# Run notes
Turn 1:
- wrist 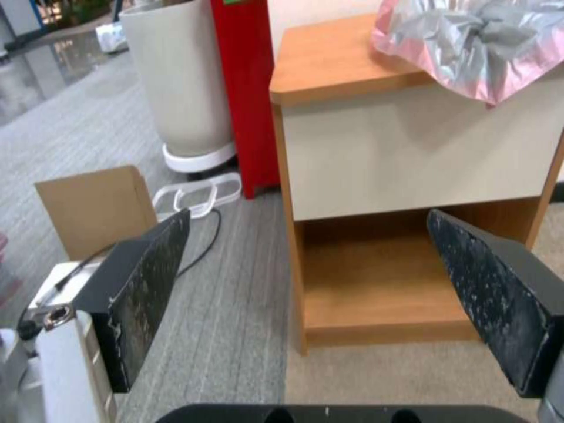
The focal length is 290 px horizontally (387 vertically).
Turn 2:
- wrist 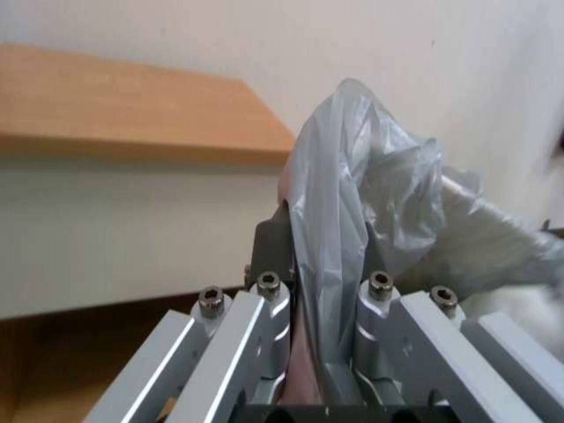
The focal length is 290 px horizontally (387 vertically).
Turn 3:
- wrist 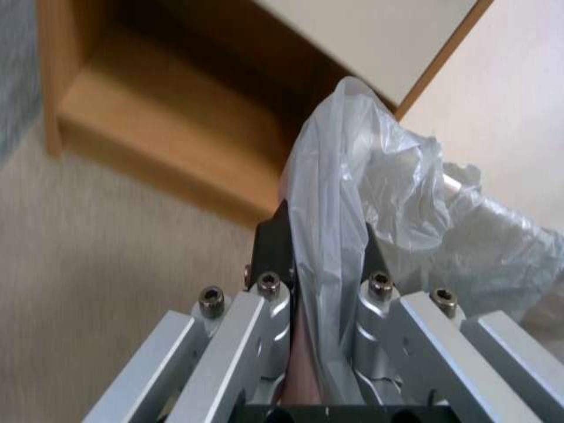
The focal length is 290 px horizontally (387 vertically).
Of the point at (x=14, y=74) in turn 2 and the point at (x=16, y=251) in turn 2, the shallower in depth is the point at (x=16, y=251) in turn 2.
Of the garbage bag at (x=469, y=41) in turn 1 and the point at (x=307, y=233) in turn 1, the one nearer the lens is the garbage bag at (x=469, y=41) in turn 1.
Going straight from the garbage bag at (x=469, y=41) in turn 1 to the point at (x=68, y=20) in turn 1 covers 675 cm.
